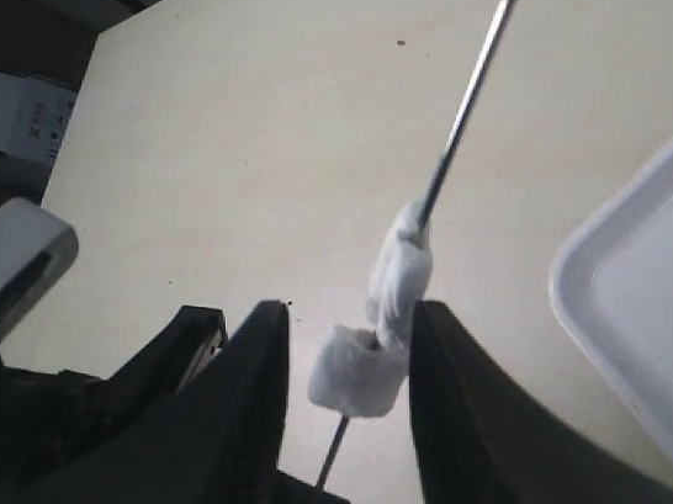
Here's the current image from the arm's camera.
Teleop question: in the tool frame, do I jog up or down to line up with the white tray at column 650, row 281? Down
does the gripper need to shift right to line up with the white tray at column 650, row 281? Yes
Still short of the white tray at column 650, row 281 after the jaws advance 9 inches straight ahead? No
